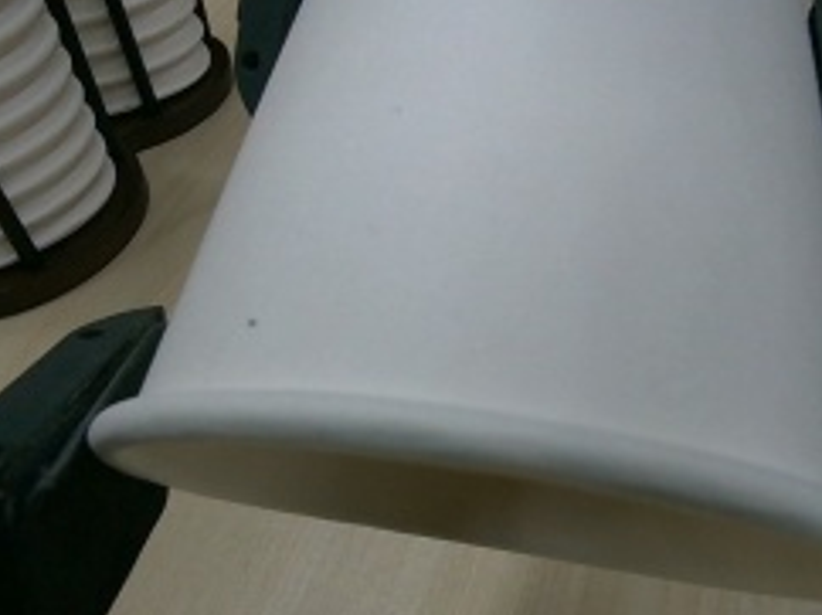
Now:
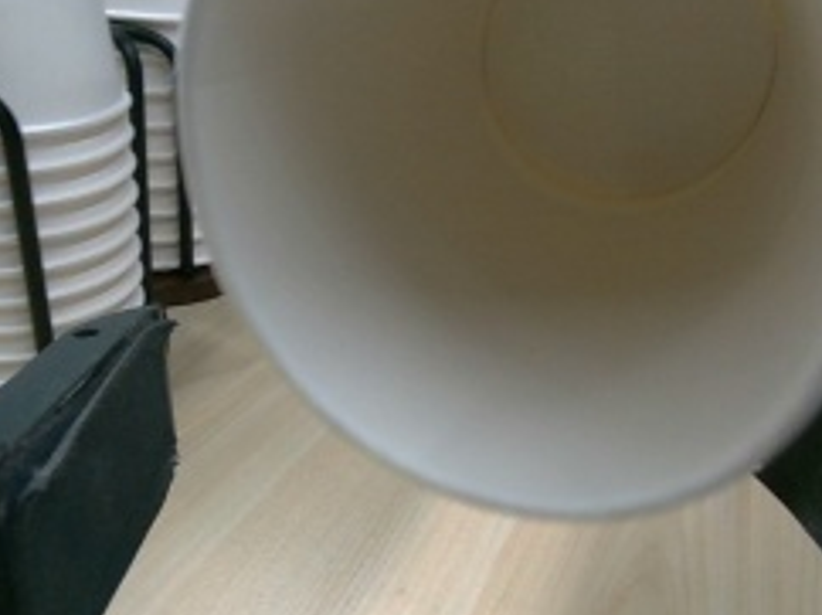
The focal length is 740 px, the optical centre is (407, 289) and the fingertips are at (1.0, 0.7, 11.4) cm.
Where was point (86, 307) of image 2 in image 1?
[38, 172]
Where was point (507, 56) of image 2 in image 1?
out of view
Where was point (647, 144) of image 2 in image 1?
out of view
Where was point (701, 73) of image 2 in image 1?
out of view
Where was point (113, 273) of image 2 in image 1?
[58, 127]
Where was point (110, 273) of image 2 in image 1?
[54, 127]
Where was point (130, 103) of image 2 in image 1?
out of view
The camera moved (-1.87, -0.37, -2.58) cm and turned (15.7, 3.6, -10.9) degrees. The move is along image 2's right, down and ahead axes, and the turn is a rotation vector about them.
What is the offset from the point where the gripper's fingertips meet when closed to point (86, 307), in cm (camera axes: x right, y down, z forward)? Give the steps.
In image 1: (38, 172)
Lens distortion: small
With the camera's turn undone = (38, 172) rotated by (-15.7, -3.6, 10.9) degrees = (-4, 301)
Disparity in x = -4 - 86 = -90 px
Pixels from centre = -4 - 407 = -411 px
Depth = (focal length * move right - pixels from centre * move ahead) / disparity = (740 * (-1.87) - (-411) * (-2.58)) / (-90) = (-1383.8 - 1060.38) / (-90) = -2444.18 / (-90) = 27.2 cm
Right of the camera = (x - centre x) * depth / focal length = (86 - 407) * 27.2 / 740 = -11.8 cm
Down from the camera = (y - centre y) * depth / focal length = (307 - 289) * 27.2 / 740 = 0.7 cm
Offset = (right, down, depth) - fingertips = (-11.8, 0.7, 27.2) - (1.0, 0.7, 11.4) = (-12.8, 0.0, 15.8) cm
Is that point where the fingertips would close? no
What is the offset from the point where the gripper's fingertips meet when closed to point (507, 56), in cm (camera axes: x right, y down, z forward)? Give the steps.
In image 1: out of view, so can't triangulate
Depth: about 15.0 cm
Right of the camera = (x - centre x) * depth / focal length = (507 - 407) * 15.0 / 740 = 2.0 cm
Down from the camera = (y - centre y) * depth / focal length = (56 - 289) * 15.0 / 740 = -4.7 cm
Offset = (right, down, depth) - fingertips = (2.0, -4.7, 15.0) - (1.0, 0.7, 11.4) = (1.0, -5.4, 3.6) cm
Is that point where the fingertips would close? no
